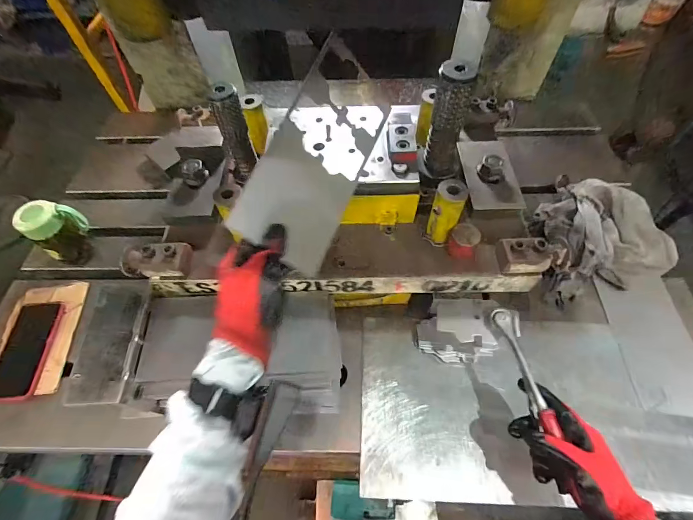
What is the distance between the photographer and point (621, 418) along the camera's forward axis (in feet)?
1.717

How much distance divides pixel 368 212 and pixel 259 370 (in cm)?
30.1

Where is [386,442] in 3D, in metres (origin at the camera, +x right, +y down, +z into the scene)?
(0.058, 0.266, 0.506)

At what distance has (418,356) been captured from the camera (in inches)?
22.18

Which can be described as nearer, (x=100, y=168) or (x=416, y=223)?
(x=416, y=223)

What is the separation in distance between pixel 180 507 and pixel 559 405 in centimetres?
41.1

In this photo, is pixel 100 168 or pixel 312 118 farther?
pixel 100 168

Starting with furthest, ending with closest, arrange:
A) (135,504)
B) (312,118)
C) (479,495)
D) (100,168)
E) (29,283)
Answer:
(100,168) > (29,283) > (312,118) > (479,495) > (135,504)

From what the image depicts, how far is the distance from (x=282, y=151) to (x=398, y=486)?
1.520 feet

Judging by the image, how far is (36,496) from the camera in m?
1.013

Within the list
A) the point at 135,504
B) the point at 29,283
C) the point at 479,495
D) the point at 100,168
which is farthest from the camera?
the point at 100,168

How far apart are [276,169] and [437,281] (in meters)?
0.286

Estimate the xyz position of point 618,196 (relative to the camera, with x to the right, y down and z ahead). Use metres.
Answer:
(0.504, -0.118, 0.643)

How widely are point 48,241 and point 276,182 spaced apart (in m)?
0.539

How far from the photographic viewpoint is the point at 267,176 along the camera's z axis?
14.00 inches

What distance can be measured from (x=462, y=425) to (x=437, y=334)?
13.6 centimetres

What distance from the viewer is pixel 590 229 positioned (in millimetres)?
625

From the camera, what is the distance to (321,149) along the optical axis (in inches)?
20.55

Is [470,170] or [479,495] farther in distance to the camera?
[470,170]

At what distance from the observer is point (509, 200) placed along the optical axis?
544mm

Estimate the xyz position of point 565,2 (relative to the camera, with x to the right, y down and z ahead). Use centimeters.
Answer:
(45.4, -53.5, 72.0)

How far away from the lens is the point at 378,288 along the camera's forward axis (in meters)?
0.522

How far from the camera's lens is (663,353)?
1.852 feet
